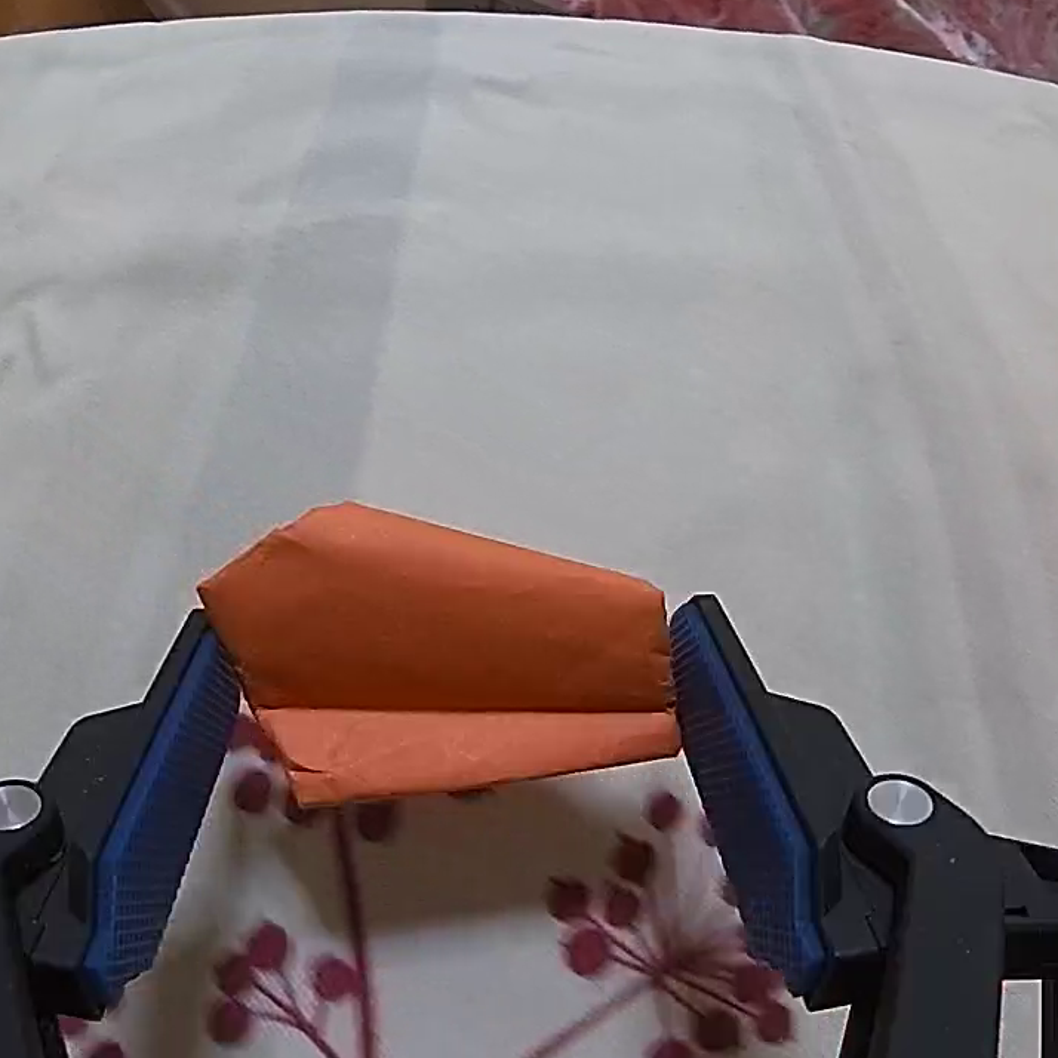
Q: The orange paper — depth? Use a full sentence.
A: The distance between the camera and the orange paper comes out to 10.5 centimetres.
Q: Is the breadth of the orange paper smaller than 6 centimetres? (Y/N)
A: Y
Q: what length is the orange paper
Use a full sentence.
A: The object referred to as the orange paper is roughly 5.3 centimetres long.
